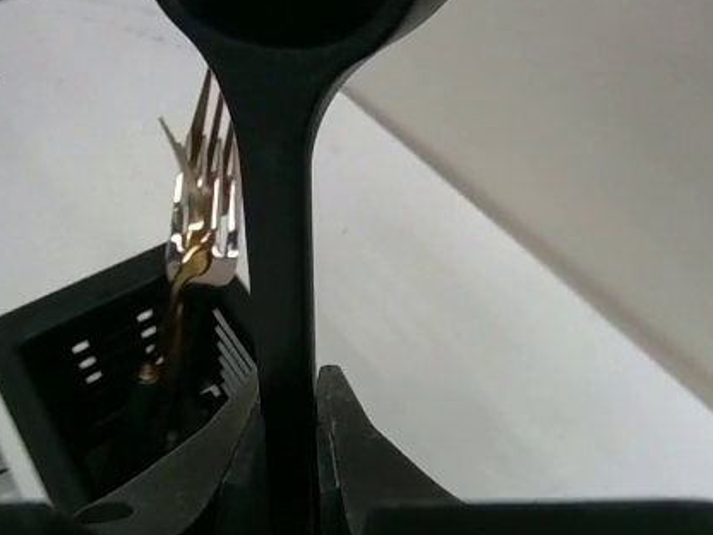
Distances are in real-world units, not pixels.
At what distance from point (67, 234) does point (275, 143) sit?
38.5cm

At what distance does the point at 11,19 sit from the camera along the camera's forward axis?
0.554 metres

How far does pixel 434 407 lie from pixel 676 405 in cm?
14.6

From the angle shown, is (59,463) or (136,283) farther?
(136,283)

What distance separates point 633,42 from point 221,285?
9.38 inches

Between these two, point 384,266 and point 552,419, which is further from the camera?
point 384,266

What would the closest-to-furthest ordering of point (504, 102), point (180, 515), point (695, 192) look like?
point (180, 515) < point (695, 192) < point (504, 102)

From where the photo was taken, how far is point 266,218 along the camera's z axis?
0.300ft

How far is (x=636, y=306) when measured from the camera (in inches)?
16.72

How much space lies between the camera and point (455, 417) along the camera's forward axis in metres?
0.382

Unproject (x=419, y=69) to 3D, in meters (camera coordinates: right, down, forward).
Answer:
(0.042, -0.135, 0.470)

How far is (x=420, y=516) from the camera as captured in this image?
0.033 metres

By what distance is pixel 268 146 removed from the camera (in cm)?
8.6

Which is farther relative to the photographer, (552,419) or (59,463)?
(552,419)

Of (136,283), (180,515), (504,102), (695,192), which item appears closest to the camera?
(180,515)

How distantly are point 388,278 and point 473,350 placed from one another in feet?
0.232

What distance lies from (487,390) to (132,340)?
0.210m

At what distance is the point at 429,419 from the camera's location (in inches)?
14.95

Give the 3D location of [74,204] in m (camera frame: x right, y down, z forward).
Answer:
(-0.187, -0.042, 0.442)

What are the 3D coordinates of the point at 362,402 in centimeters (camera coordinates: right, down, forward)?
(0.3, 7.6, 38.1)

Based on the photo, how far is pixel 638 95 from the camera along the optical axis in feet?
1.164

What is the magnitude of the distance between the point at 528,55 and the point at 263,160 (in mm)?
344

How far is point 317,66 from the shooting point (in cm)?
7.8
